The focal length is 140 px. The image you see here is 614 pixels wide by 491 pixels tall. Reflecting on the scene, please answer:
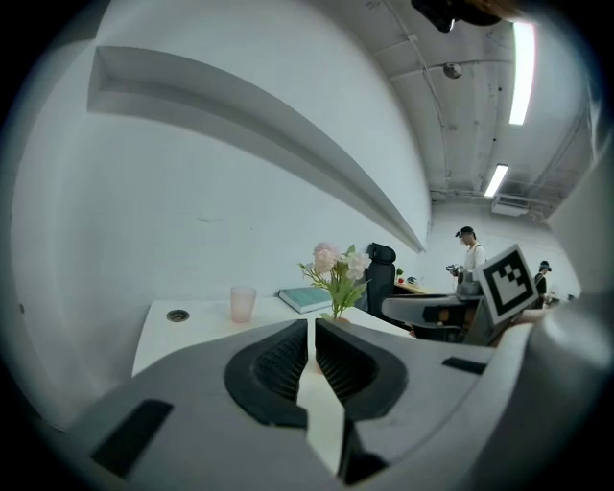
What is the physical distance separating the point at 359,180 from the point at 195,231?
0.924 m

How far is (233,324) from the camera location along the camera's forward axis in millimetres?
369

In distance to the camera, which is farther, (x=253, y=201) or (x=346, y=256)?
(x=253, y=201)

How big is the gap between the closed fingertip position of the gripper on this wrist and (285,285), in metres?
0.595

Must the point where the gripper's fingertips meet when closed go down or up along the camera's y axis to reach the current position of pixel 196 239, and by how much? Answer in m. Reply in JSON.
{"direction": "up", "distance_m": 0.074}

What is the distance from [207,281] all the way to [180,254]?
13.2cm

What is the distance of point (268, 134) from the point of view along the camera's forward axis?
0.518 m

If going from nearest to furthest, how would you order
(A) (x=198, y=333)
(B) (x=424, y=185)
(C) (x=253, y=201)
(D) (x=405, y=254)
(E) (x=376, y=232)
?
(A) (x=198, y=333), (C) (x=253, y=201), (E) (x=376, y=232), (D) (x=405, y=254), (B) (x=424, y=185)

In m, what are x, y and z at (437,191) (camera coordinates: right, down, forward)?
(3.699, -1.547, 3.172)

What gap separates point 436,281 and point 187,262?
16.715 feet

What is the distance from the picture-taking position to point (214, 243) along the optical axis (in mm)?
455

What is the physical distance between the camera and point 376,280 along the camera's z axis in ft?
3.605

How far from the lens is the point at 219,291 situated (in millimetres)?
477

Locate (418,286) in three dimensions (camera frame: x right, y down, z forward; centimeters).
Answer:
(160.1, 59.7, 176.3)

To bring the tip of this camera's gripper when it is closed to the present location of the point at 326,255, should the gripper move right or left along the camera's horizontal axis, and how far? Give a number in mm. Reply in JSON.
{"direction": "right", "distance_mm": 27}

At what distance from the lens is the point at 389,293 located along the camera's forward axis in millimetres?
1203

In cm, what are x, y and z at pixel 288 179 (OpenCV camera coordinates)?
(-9.1, -29.7, 61.8)

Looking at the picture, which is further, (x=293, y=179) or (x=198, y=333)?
(x=293, y=179)

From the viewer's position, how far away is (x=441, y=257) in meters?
3.301

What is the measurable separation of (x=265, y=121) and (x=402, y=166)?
1468 mm

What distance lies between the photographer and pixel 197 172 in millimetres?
381

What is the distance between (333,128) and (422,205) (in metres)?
2.778

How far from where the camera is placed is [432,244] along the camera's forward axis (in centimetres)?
357.7

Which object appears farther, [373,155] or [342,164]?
[373,155]

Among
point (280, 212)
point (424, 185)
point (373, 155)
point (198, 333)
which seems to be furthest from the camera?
point (424, 185)

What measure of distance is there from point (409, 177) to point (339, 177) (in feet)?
4.279

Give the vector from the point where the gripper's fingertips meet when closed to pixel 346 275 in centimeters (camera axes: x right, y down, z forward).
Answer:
(6.6, 0.6, 16.1)
